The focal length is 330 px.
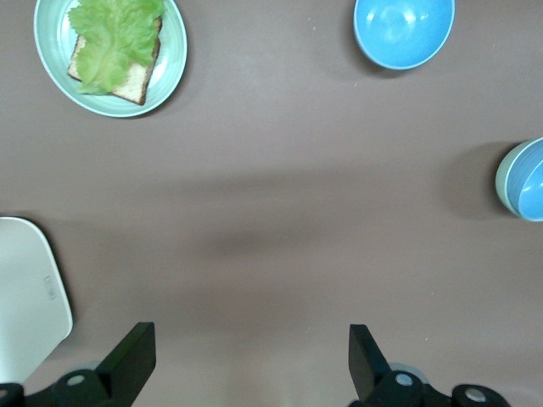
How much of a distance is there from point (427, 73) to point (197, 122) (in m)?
0.36

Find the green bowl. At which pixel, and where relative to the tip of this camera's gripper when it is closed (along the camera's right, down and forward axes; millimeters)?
(502, 180), offset (373, -105, 353)

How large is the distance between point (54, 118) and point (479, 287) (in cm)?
77.3

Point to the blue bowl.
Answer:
[534,181]

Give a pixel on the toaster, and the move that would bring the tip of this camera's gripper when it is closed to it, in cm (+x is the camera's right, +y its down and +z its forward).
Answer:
(25, 297), offset (-34.1, 6.5, 29.7)

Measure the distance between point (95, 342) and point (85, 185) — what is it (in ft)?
0.97

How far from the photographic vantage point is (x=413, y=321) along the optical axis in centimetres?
61.5

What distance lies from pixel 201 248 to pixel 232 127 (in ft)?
0.68

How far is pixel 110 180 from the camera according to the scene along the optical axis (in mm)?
519

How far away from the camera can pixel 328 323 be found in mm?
606

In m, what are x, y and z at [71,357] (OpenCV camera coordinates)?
(-0.375, 0.278, 0.603)

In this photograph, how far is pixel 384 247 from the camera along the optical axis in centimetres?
57.0

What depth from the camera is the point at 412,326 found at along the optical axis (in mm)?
617

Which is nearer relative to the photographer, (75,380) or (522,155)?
(75,380)

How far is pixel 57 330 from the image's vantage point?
52.2 cm

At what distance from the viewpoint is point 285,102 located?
50.0cm

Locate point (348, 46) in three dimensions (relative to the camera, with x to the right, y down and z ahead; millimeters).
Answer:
(110, -238, 483)

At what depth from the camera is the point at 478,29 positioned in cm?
48.5

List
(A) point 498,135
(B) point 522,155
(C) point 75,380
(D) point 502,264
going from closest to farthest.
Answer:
(C) point 75,380, (B) point 522,155, (A) point 498,135, (D) point 502,264

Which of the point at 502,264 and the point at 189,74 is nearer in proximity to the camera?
the point at 189,74
